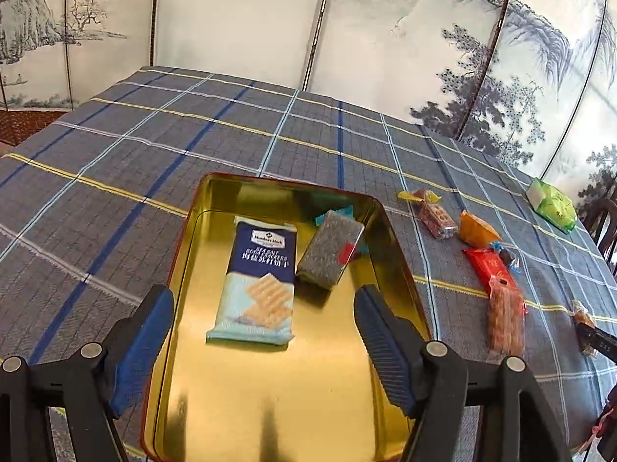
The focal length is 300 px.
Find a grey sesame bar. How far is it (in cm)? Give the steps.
Position in the image: (329, 247)
Edges: (312, 237), (353, 254)
Apparent size = sqrt((353 - 312)**2 + (254 - 237)**2) = 44 px
Physical size ~ 3.6 cm
Depth = focal length * physical size / apparent size = 300 * 3.6 / 44 = 24.5 cm
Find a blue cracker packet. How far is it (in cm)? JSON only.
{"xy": [260, 280], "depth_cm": 22.8}
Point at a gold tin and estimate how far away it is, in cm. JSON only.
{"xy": [281, 430], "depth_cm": 15.7}
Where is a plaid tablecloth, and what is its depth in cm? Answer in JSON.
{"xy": [71, 190], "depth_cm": 29.0}
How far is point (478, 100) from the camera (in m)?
0.678
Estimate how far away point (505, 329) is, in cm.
21.2
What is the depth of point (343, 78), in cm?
76.4
